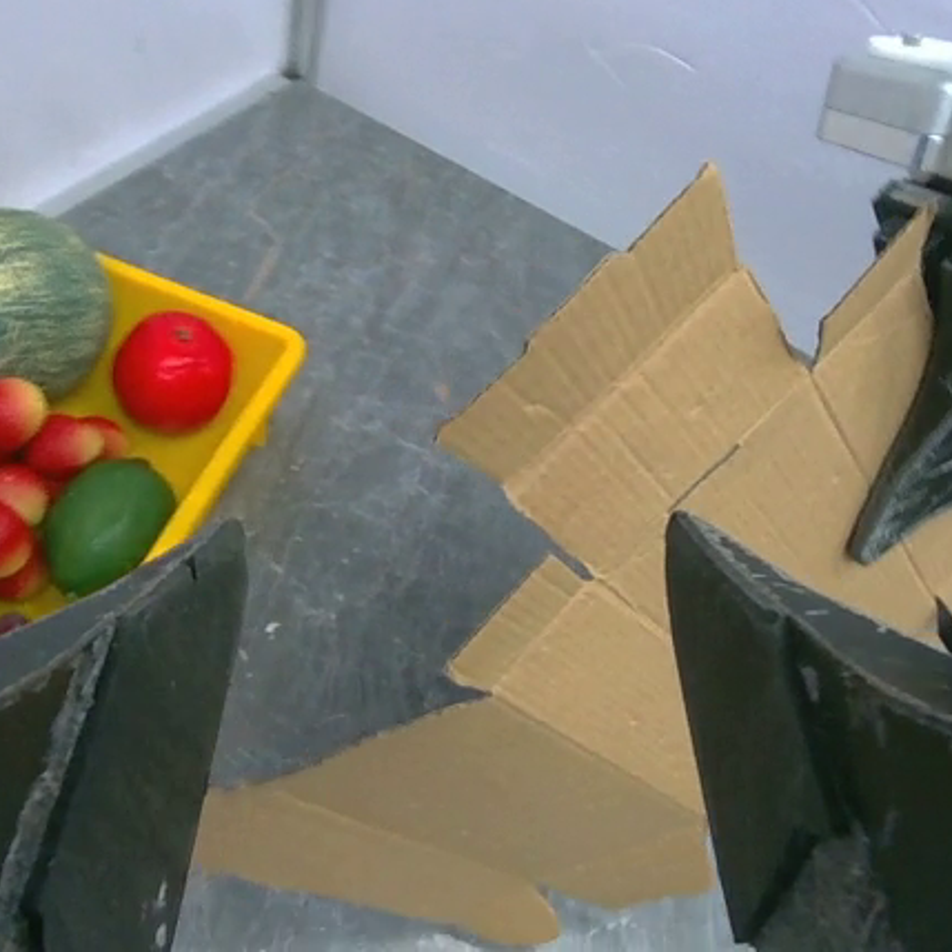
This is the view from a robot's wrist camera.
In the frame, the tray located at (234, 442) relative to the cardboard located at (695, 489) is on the left.
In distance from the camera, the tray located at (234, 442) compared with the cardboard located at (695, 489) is farther.
